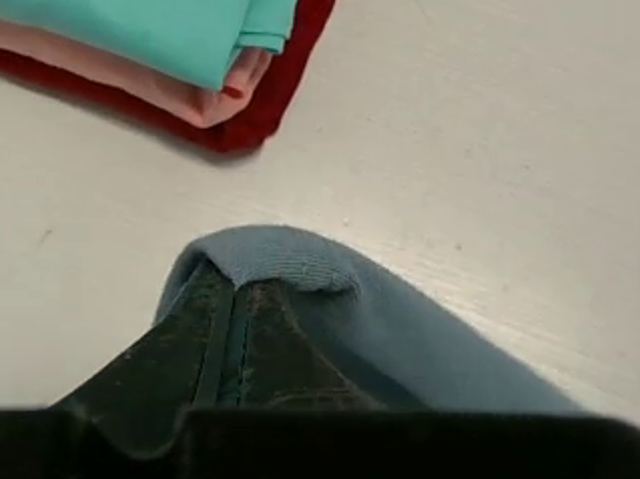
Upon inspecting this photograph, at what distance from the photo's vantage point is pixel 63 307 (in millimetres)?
451

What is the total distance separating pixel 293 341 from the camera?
0.102 metres

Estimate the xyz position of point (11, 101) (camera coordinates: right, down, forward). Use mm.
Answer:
(-193, -87, 477)

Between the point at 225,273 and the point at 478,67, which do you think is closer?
the point at 225,273

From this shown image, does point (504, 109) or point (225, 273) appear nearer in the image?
point (225, 273)

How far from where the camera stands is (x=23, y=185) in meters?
0.466

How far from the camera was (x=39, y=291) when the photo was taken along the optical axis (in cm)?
45.2

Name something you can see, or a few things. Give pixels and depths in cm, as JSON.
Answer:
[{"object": "blue cloth", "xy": [267, 257], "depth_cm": 14.3}]

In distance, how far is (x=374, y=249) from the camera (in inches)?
18.49

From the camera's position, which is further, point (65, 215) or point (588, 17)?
point (588, 17)

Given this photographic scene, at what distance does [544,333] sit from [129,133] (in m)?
0.274

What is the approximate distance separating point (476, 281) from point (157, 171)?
20.1cm

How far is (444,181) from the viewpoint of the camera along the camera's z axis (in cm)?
48.2

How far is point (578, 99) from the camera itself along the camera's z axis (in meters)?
0.499

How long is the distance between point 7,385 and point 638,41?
44.1 centimetres

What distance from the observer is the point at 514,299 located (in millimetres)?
468

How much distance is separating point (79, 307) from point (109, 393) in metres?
0.387

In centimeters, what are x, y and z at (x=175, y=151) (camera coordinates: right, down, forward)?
(-8.9, -5.4, 47.6)
